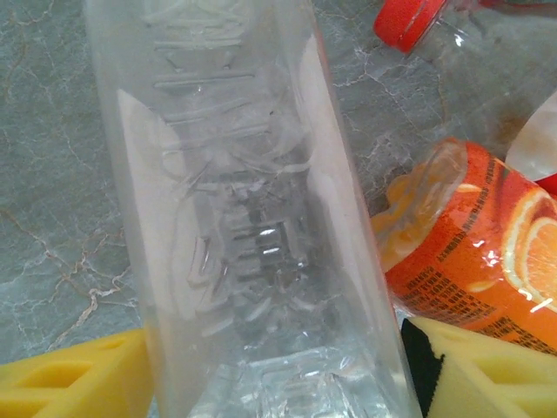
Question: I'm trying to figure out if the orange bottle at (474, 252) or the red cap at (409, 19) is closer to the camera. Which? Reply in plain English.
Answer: The orange bottle, it seems.

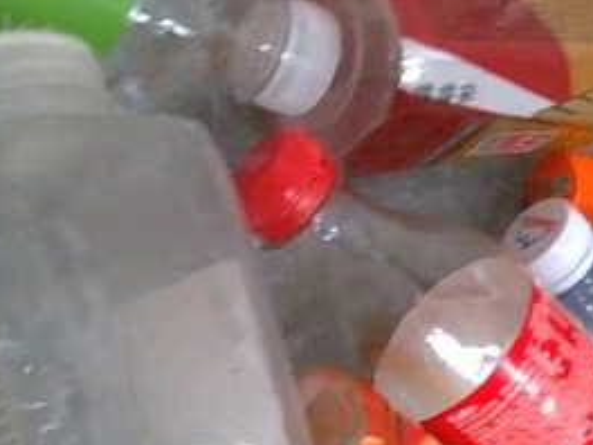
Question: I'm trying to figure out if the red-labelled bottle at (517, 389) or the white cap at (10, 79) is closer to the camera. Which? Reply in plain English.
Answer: The white cap, it seems.

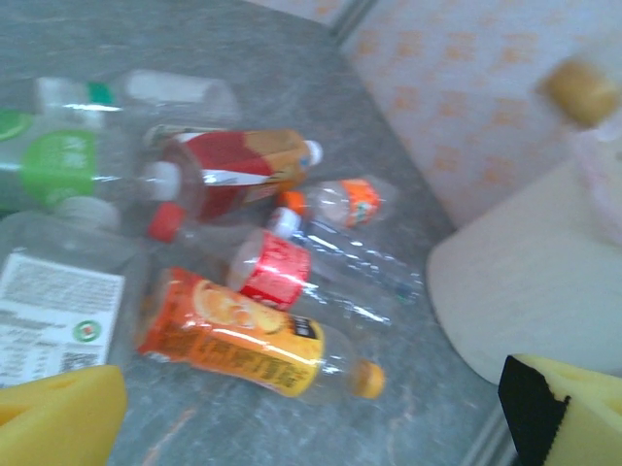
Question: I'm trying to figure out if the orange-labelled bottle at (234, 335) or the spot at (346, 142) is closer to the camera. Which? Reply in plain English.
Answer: The orange-labelled bottle at (234, 335), it seems.

